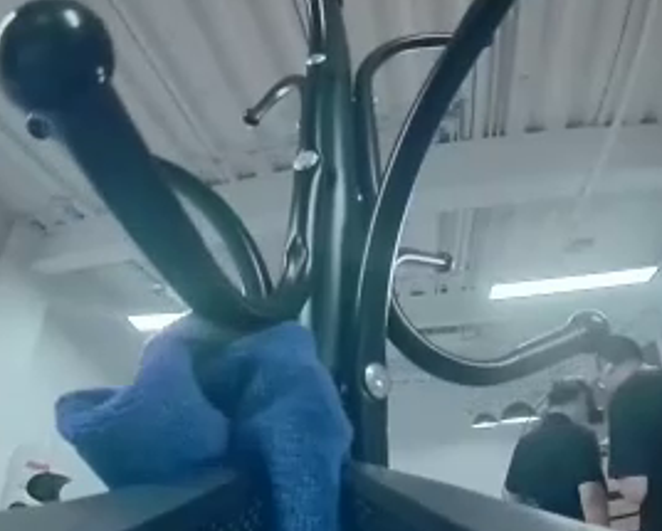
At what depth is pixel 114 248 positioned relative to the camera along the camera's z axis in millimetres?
2381

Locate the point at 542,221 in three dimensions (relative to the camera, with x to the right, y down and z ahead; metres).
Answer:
(1.575, -0.339, 2.600)

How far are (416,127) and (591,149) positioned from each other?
2.249 metres

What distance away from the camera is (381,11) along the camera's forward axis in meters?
1.438

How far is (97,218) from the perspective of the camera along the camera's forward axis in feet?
8.411

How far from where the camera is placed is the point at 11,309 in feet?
7.932

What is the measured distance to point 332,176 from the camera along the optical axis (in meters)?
0.159

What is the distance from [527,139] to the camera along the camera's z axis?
6.305 feet

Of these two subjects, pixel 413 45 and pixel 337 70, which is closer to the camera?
pixel 337 70

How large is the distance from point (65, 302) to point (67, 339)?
0.354 m

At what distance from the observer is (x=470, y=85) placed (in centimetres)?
173.0

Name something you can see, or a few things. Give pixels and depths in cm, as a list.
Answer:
- pole (349, 250): 14.6 cm

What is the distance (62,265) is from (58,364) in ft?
3.325

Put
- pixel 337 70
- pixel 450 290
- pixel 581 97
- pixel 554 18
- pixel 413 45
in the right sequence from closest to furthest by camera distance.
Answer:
pixel 337 70 → pixel 413 45 → pixel 554 18 → pixel 581 97 → pixel 450 290

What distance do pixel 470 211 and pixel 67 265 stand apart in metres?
3.097

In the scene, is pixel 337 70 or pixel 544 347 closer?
pixel 544 347

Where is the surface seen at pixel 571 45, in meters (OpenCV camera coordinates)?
(1.149, -1.048, 1.480)

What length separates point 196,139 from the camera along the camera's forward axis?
6.763ft
